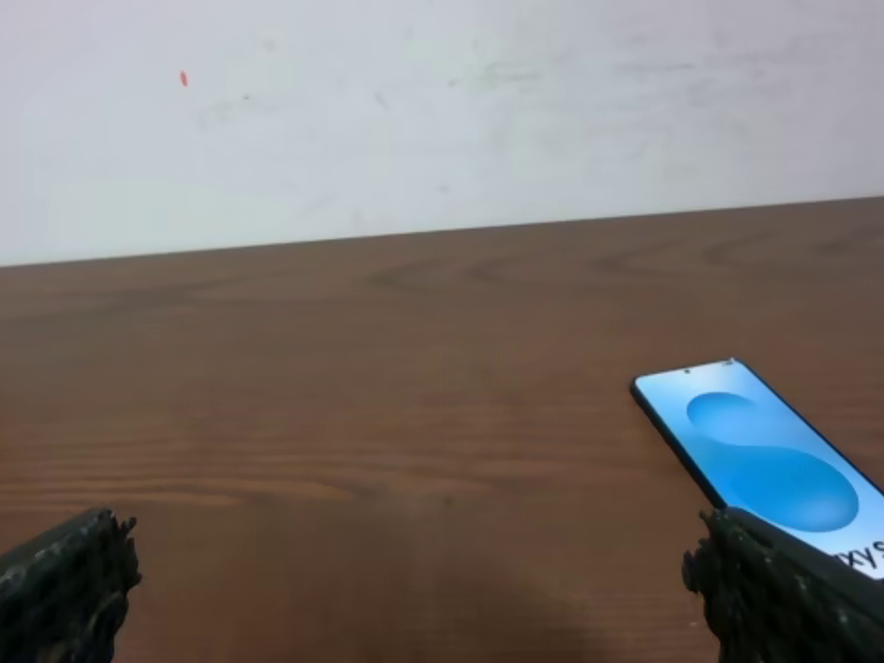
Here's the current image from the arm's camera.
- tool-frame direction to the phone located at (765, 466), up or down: down
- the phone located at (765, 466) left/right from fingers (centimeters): right by 18
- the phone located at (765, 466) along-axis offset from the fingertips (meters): 0.17
